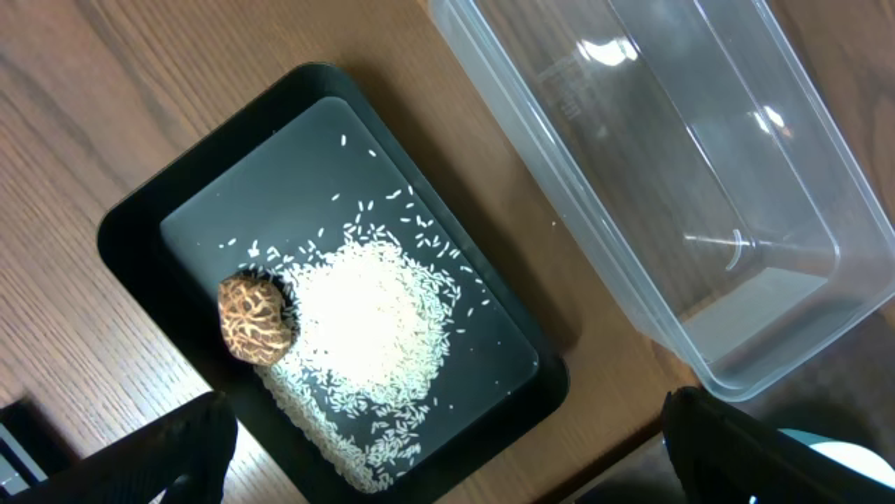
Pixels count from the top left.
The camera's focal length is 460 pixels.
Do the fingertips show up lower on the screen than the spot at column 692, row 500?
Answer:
Nope.
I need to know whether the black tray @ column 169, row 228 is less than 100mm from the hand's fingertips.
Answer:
Nope.
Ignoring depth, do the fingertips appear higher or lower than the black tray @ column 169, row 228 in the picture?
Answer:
Lower.
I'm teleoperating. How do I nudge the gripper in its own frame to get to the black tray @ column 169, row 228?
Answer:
Left 194mm, down 50mm, forward 216mm.
